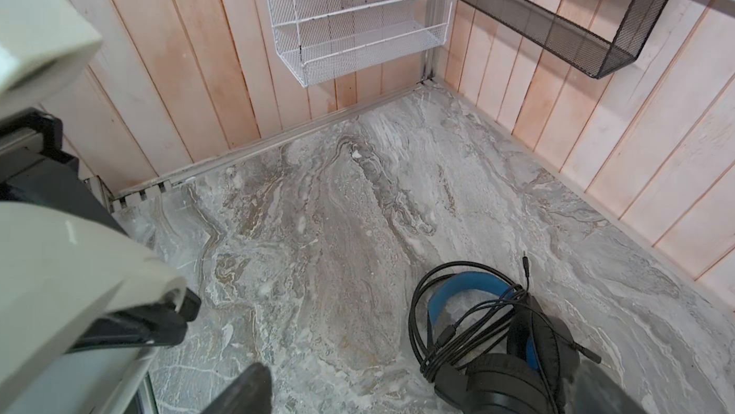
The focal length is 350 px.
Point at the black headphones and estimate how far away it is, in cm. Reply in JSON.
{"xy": [508, 391], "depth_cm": 35.9}
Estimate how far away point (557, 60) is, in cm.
66.6
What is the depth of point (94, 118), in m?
0.565
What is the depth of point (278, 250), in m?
0.551
